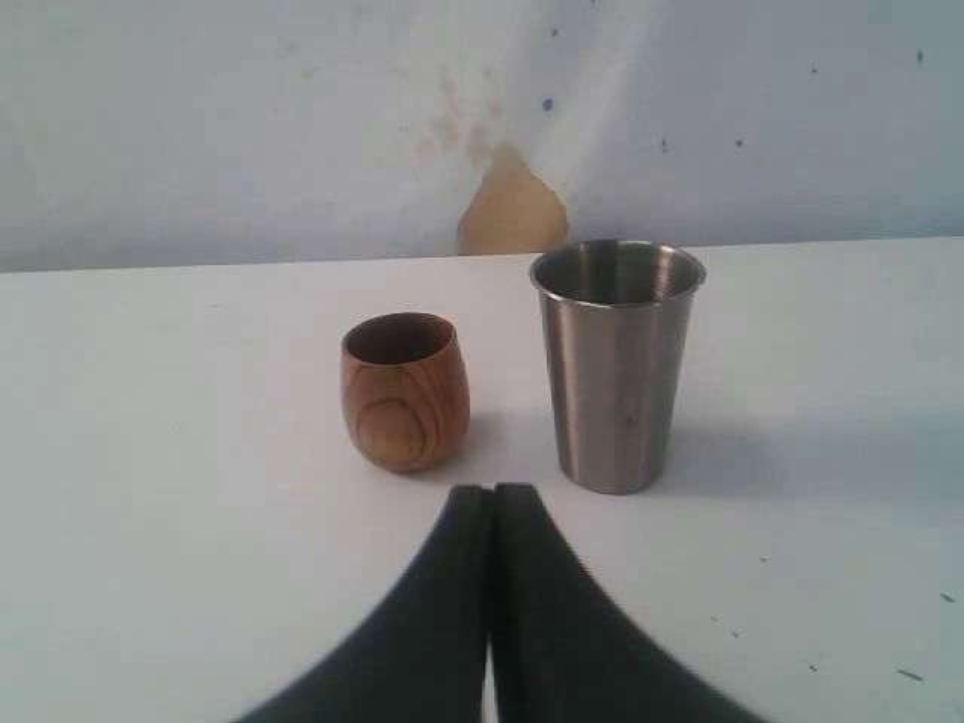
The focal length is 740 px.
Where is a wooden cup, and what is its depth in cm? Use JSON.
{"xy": [402, 393], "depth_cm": 38.2}
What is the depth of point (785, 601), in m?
0.326
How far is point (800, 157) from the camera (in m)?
0.679
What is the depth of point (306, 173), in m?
0.695
